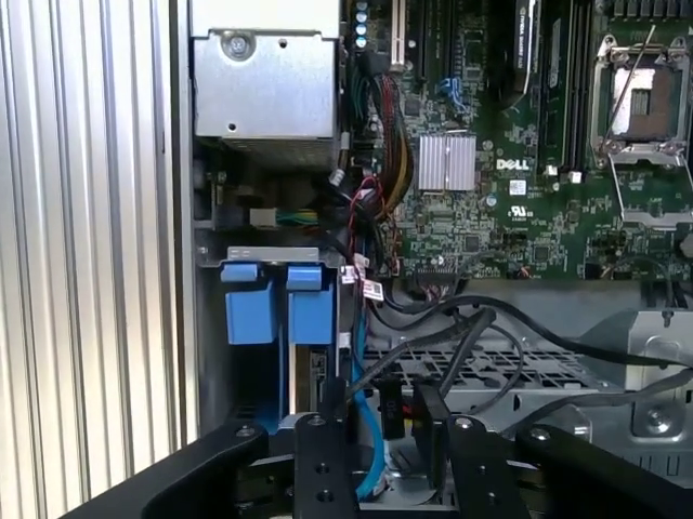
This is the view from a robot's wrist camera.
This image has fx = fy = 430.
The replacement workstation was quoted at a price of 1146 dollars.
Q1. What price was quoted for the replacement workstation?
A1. The replacement workstation was quoted at 1146 dollars.

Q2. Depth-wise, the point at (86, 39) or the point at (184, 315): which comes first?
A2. The point at (184, 315) is the nearer one.

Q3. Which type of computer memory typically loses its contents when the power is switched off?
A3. Random-access memory (RAM)

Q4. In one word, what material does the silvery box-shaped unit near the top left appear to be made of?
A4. Metal

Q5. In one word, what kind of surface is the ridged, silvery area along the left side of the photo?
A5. Corrugated

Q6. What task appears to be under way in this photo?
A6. Servicing an opened computer

